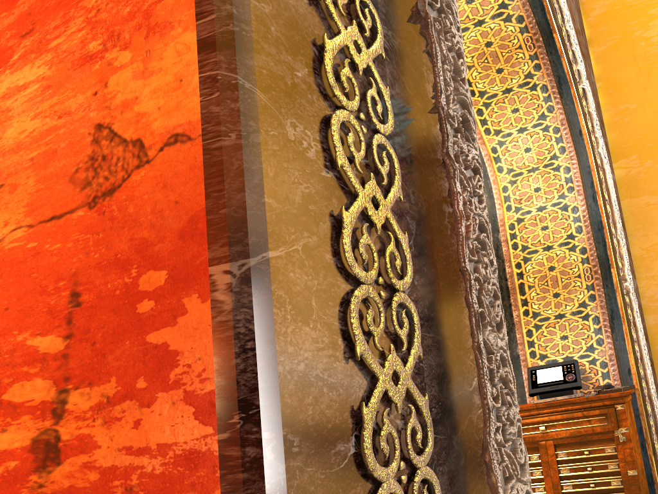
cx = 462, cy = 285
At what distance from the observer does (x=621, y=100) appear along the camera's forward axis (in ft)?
23.2

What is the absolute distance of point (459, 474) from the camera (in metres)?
1.19

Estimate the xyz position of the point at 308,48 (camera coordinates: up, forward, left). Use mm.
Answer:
(430, 991, 283)

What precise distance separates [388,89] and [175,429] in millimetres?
833

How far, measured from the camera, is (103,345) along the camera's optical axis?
0.82 meters

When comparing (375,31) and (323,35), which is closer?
(323,35)

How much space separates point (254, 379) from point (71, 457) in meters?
0.35

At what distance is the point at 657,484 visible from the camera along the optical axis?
4473 millimetres

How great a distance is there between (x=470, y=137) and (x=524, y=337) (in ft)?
12.5

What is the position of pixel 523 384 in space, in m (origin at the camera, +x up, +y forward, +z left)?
(-0.90, 5.02, -0.59)

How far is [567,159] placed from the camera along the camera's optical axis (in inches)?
200

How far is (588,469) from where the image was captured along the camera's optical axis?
4296mm

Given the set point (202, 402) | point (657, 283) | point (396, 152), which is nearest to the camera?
point (202, 402)

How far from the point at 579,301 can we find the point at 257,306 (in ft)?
14.4

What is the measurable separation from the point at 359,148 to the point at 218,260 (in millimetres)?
432

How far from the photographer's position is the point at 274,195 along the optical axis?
0.82 metres

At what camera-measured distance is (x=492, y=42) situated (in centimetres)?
458

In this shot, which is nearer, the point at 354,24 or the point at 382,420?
the point at 382,420

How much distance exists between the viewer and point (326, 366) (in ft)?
2.79

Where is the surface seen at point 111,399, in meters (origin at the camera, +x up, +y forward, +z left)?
(-0.16, 0.80, 0.51)

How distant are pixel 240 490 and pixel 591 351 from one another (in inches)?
172

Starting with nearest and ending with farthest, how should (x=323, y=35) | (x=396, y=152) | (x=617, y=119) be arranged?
(x=323, y=35) < (x=396, y=152) < (x=617, y=119)

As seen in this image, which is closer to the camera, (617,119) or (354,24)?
(354,24)
